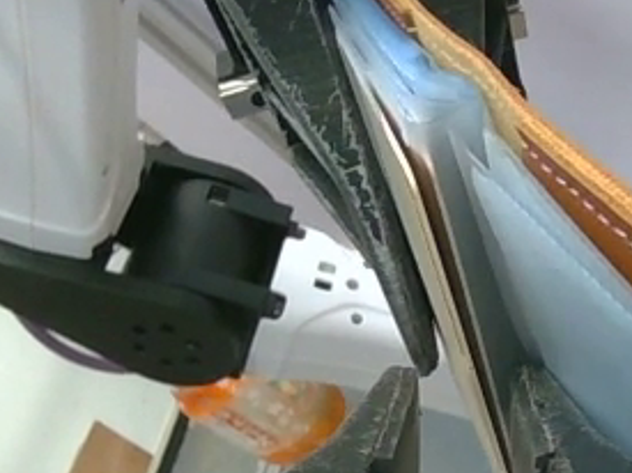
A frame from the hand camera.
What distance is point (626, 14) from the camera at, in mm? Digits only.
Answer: 618
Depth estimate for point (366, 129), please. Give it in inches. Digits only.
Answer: 7.1
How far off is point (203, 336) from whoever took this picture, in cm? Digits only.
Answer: 41.1
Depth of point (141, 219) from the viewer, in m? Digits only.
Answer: 0.428
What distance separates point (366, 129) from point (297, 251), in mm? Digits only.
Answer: 264
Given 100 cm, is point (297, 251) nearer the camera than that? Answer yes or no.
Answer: Yes
